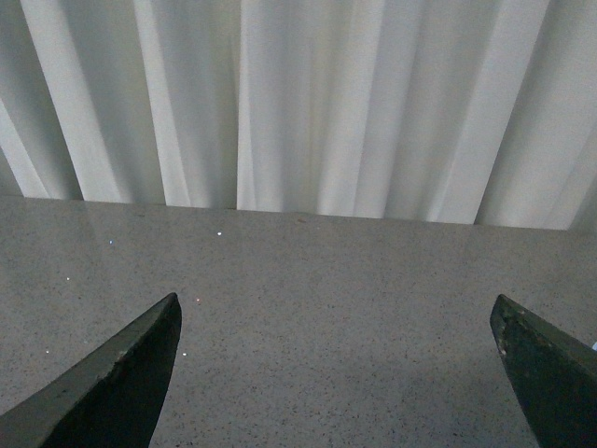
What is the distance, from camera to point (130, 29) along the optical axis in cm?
54.3

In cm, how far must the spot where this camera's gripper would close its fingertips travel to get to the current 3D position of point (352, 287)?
42.6

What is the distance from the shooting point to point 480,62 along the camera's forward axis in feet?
1.725

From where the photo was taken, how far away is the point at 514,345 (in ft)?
0.294

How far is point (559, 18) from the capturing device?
0.502 metres

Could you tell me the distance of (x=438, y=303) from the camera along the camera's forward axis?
0.495 m

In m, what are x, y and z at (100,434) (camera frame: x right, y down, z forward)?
(-0.036, 0.037, 0.066)

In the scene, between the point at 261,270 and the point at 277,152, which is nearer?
the point at 261,270

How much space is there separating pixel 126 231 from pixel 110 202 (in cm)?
12.3

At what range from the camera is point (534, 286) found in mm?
532

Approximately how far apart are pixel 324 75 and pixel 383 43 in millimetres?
95

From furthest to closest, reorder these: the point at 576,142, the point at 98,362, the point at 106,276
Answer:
1. the point at 576,142
2. the point at 106,276
3. the point at 98,362

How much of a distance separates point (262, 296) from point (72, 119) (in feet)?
1.430

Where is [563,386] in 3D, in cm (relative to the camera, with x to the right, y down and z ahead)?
(5.4, 3.2, 7.5)

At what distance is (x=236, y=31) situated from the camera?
53.7cm

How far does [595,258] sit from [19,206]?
1.012 m

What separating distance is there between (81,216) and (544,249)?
80.3cm

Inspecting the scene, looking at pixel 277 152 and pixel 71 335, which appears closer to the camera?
pixel 71 335

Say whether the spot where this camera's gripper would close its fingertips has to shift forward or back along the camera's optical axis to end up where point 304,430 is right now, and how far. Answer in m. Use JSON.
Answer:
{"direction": "forward", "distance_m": 0.241}

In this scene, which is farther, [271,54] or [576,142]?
[576,142]

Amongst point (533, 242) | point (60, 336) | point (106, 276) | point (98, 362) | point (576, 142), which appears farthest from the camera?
point (533, 242)

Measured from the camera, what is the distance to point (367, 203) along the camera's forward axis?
0.670 metres

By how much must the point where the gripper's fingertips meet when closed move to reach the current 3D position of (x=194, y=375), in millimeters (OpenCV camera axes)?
(-118, 132, 289)

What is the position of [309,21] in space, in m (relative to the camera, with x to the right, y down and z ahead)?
(0.016, -0.291, 0.517)

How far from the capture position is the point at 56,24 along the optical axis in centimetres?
52.2

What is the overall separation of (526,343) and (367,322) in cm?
39.0

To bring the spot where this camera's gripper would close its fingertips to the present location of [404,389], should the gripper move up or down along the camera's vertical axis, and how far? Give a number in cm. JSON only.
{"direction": "down", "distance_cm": 14.5}
